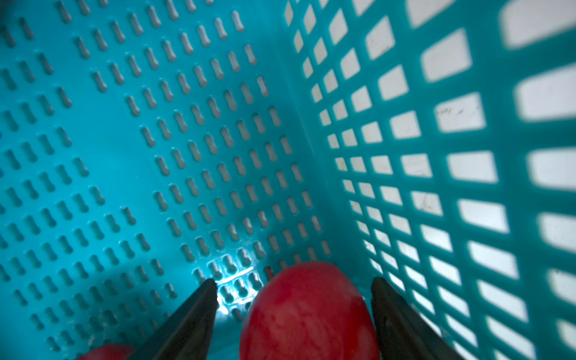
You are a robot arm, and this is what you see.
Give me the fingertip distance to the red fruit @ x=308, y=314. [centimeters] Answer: 3.0 cm
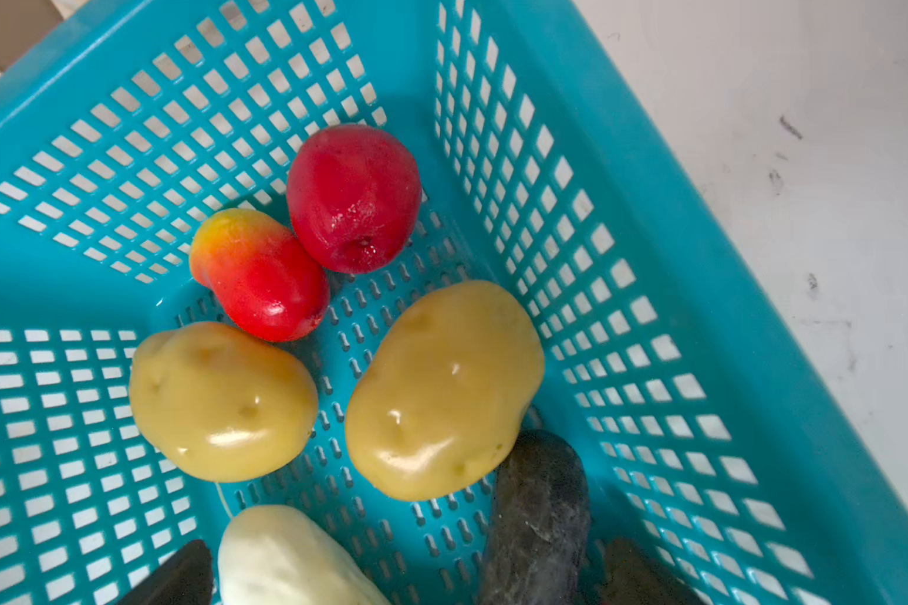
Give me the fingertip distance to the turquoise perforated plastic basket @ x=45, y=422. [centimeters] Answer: 18.2 cm
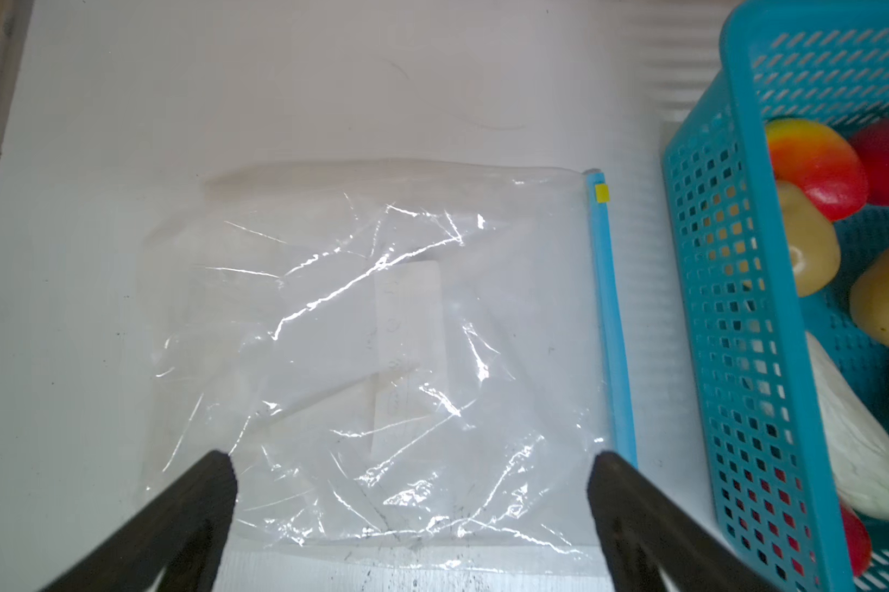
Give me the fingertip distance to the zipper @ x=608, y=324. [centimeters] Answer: 23.5 cm
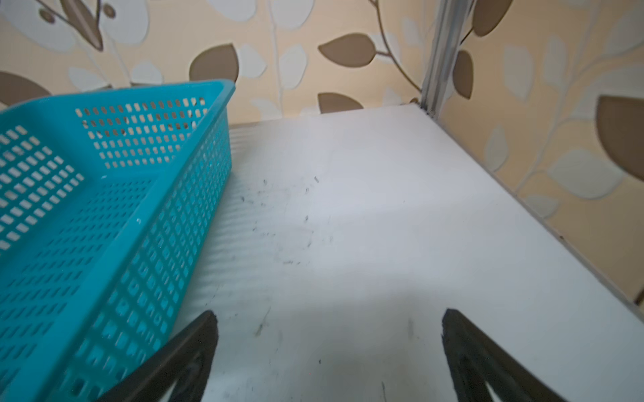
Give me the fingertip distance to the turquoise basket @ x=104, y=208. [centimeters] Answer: 34.4 cm
